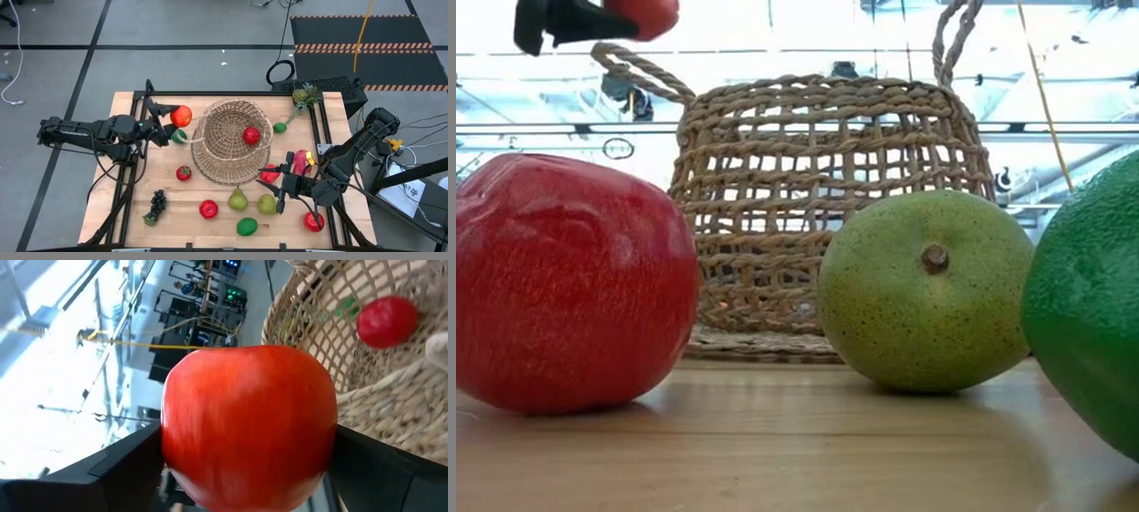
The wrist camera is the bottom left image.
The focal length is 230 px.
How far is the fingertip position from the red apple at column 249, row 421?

~41 millimetres.

